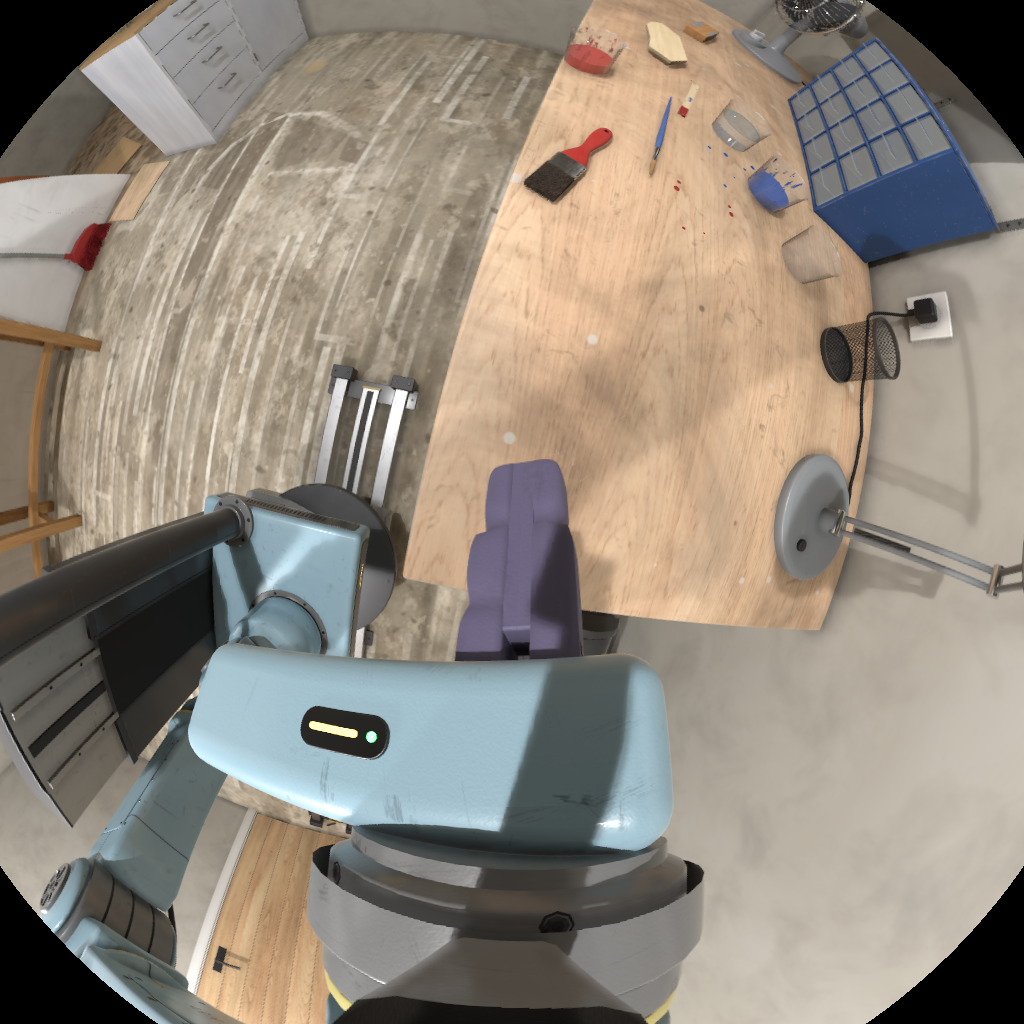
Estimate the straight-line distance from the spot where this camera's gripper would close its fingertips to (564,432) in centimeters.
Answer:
21.7

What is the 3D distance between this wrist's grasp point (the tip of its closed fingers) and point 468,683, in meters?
0.074

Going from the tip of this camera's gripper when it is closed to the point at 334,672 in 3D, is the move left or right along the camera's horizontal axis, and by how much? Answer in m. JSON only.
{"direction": "left", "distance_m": 0.037}

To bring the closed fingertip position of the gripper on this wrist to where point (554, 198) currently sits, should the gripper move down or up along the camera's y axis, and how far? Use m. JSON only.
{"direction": "up", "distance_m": 0.292}

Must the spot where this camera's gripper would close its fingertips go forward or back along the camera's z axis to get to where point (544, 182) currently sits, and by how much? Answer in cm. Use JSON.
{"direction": "forward", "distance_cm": 14.7}

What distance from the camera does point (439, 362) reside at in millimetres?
1112

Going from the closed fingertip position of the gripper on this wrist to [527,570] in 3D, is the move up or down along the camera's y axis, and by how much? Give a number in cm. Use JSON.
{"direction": "down", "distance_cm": 2.3}

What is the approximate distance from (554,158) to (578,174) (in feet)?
0.100

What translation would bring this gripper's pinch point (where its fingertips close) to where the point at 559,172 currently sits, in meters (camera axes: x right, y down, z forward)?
(0.043, -0.329, 0.146)

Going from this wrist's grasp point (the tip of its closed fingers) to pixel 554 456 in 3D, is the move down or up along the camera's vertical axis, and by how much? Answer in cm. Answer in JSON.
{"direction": "up", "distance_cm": 3.9}

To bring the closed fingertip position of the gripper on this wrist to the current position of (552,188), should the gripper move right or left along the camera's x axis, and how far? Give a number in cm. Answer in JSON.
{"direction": "right", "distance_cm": 3.5}

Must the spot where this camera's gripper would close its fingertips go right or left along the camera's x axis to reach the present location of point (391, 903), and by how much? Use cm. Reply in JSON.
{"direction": "left", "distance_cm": 1.9}

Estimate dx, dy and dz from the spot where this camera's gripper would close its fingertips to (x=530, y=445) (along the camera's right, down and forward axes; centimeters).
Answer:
(1.2, -4.8, 20.1)

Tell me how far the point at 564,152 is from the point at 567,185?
0.164 feet

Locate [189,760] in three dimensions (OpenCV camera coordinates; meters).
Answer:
(-0.318, 0.245, 0.212)

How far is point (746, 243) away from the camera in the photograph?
12.39 inches

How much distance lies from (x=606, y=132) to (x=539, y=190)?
14.9 cm

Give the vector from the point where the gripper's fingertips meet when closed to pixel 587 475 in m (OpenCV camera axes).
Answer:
(0.064, -0.023, 0.214)

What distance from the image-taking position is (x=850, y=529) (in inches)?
16.33

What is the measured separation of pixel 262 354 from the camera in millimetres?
1004
